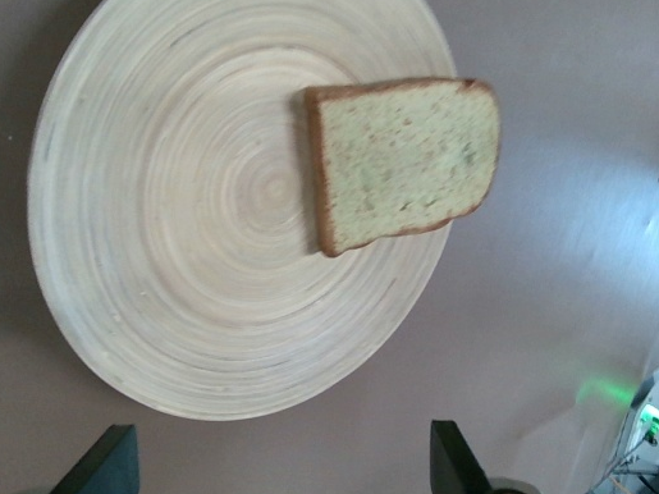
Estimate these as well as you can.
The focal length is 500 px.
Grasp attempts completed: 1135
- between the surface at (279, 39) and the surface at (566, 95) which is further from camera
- The surface at (566, 95).
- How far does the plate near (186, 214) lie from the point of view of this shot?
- 294 mm.
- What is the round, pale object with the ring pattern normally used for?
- Serving or holding food
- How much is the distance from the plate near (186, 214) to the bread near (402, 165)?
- 150 mm.
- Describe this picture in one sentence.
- A slice of bread with a brown crust rests on the edge of a round, pale plate with a swirl pattern, on a smooth greyish surface, with two dark gripper fingers at the bottom.
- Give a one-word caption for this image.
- Bread
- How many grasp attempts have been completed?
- 1135 grasp attempts have been completed.
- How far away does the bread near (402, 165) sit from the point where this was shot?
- 346 mm.
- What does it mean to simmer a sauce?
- Cook it gently just below boiling
